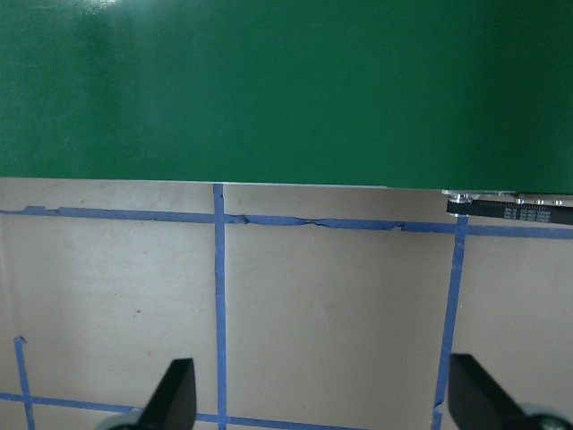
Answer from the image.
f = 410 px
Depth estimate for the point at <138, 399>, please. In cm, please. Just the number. 49
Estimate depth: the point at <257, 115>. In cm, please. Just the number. 33
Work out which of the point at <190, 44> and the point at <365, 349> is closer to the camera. point at <190, 44>
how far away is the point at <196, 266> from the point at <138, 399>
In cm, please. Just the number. 19
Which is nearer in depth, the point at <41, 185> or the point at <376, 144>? point at <376, 144>
